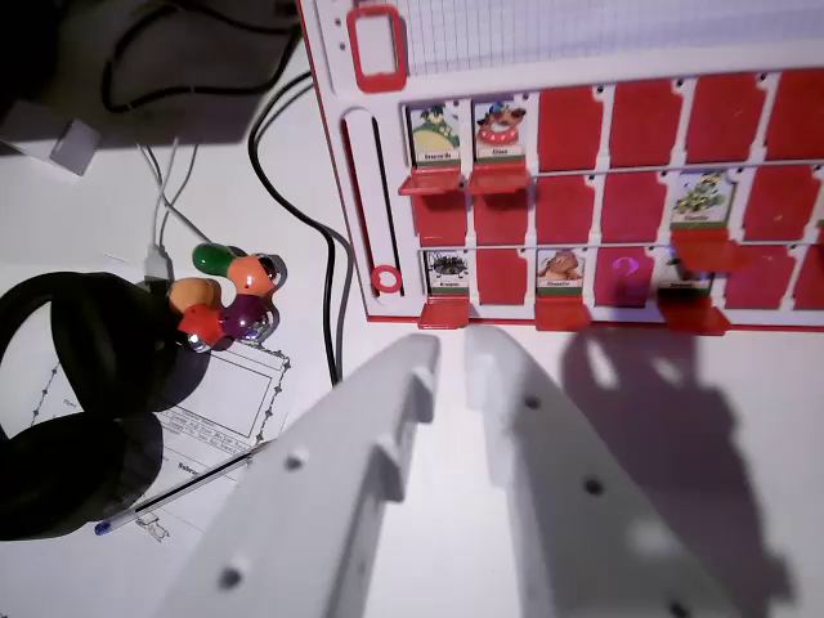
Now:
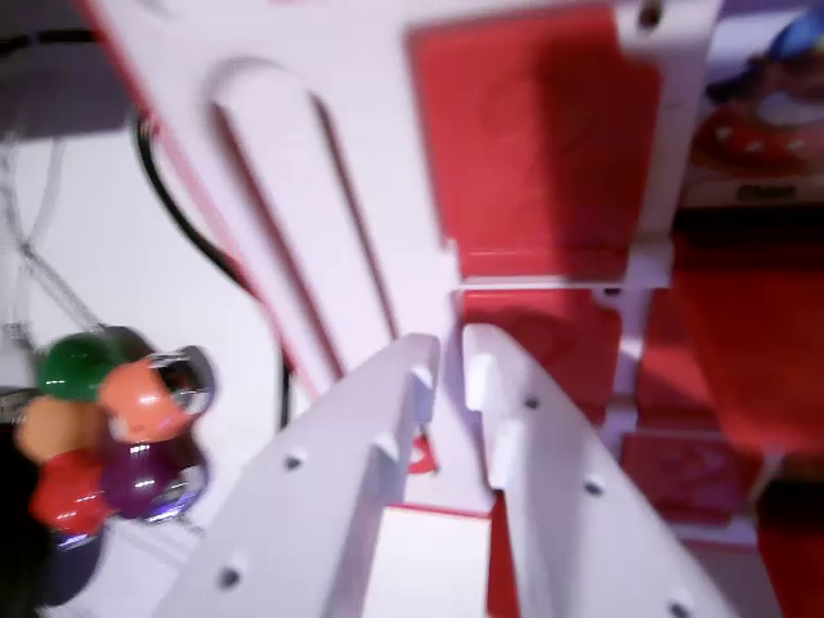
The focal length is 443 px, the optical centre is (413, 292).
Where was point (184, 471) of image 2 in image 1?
[267, 313]
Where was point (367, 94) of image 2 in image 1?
[387, 120]
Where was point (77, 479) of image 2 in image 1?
[208, 314]
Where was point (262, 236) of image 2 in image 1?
[346, 165]
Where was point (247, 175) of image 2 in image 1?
[346, 143]
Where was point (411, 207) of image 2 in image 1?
[397, 156]
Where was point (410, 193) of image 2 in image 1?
[397, 151]
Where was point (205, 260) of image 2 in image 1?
[283, 211]
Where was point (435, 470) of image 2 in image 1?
[400, 295]
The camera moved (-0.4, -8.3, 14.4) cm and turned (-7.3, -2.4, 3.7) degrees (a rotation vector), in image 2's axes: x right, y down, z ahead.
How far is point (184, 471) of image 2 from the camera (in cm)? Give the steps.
In image 1: (267, 313)
Lens distortion: small
Corrected for the turn = (267, 313) rotated by (7.3, 2.4, -3.7) degrees = (287, 265)
Disparity in y = 265 - 471 = -206 px
Pixels from centre = 265 - 292 = -27 px
Depth = (focal length * move down - pixels from centre * move ahead) / disparity = (443 * (-8.3) - (-27) * 14.4) / (-206) = (-3676.9 - (-388.8)) / (-206) = -3288.1 / (-206) = 16.0 cm
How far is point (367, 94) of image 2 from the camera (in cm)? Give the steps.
In image 1: (387, 120)
Lens distortion: small
Corrected for the turn = (387, 120) rotated by (7.3, 2.4, -3.7) degrees = (391, 53)
Disparity in y = 53 - 94 = -41 px
Pixels from centre = 53 - 292 = -239 px
Depth = (focal length * move down - pixels from centre * move ahead) / disparity = (443 * (-8.3) - (-239) * 14.4) / (-41) = (-3676.9 - (-3441.6)) / (-41) = -235.3 / (-41) = 5.7 cm
